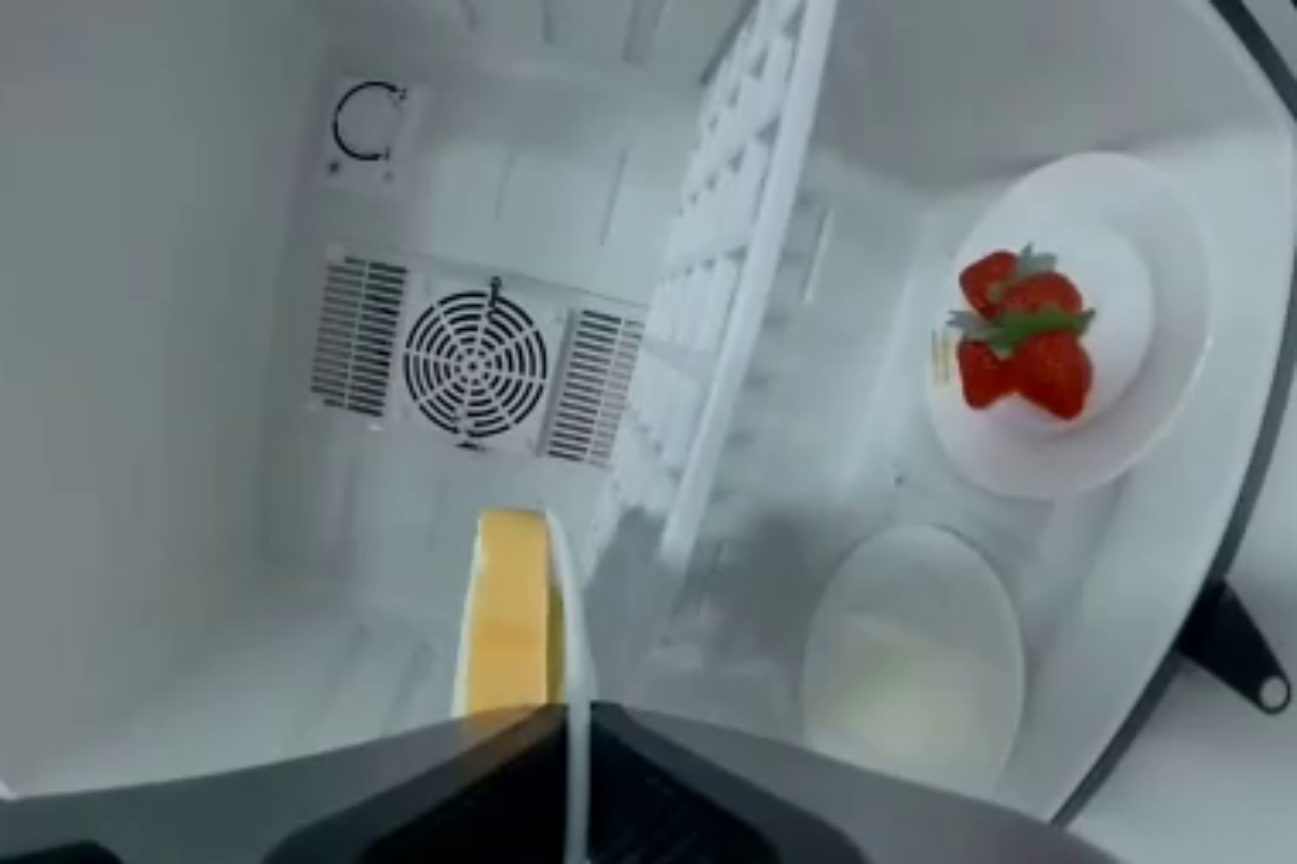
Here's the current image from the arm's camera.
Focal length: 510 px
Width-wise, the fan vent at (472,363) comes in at 83 mm.
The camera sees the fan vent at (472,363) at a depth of 281 mm.
